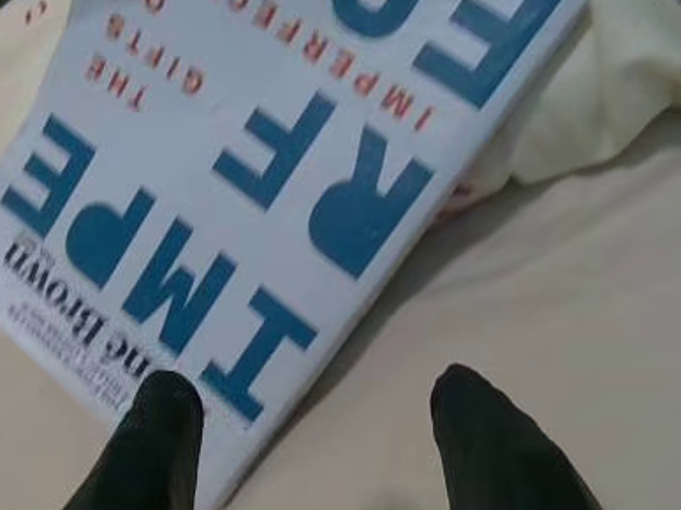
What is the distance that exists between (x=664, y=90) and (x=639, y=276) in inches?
2.04

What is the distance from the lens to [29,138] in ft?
0.848

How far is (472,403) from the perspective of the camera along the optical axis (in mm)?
101

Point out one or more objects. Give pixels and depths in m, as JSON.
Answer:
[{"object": "book", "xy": [277, 127], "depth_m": 0.230}]

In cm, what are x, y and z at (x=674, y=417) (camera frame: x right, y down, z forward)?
(7.9, 3.9, 17.7)

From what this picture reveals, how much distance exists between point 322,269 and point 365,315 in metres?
0.029

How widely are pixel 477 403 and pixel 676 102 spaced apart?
150mm

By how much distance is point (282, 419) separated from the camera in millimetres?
233

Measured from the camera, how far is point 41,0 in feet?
1.707

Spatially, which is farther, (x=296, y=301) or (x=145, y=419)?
(x=296, y=301)

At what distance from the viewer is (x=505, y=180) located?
230mm

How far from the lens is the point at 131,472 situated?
0.245 feet

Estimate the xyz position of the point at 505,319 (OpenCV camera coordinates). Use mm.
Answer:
(48, 19, 216)

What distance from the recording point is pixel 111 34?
0.244m

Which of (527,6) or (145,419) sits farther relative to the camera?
(527,6)

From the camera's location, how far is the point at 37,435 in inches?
11.94

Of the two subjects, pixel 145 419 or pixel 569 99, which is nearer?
pixel 145 419

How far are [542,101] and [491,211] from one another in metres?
0.043
